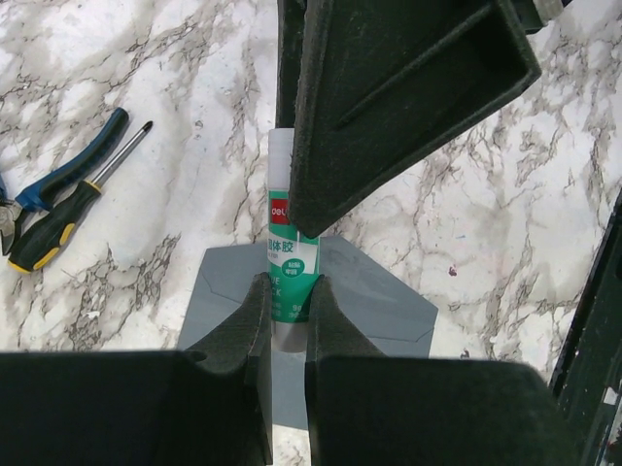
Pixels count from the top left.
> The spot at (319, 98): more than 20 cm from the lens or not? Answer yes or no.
no
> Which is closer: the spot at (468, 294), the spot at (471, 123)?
spot at (471, 123)
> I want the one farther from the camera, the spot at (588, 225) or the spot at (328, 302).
spot at (588, 225)
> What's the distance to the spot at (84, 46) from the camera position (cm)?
33.8
